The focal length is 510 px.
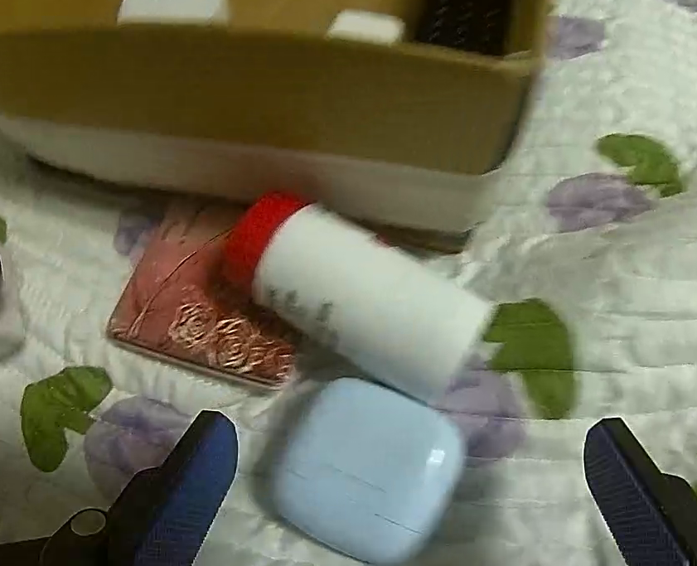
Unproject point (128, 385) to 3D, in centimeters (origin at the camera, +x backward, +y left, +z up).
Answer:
(-16.7, 7.8, -3.6)

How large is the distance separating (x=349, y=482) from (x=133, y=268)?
0.116 m

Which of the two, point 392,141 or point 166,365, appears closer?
point 392,141

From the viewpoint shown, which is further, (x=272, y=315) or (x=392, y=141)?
(x=272, y=315)

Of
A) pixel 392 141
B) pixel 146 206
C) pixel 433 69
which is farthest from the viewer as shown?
pixel 146 206

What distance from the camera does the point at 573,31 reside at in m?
0.235

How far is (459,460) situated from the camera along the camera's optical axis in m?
0.136

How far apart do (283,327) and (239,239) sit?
3.4cm

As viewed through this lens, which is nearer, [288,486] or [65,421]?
[288,486]

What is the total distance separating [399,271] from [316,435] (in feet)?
0.170

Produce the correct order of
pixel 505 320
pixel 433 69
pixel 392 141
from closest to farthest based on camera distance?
pixel 433 69 → pixel 392 141 → pixel 505 320

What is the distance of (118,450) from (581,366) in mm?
154

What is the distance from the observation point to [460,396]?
0.150m

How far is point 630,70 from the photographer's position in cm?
21.8

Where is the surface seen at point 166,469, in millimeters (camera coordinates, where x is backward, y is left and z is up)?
(-91, 36, -36)

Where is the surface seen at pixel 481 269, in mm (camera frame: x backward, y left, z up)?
(-191, -50, 5)

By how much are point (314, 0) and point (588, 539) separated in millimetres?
274

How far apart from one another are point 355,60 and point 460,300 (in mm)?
70

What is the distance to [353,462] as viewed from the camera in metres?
0.135

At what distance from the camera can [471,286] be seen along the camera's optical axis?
18.6 cm

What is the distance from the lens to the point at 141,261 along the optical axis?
7.10 inches

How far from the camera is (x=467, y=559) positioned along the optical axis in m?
0.127

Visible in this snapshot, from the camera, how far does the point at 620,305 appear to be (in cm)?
14.2
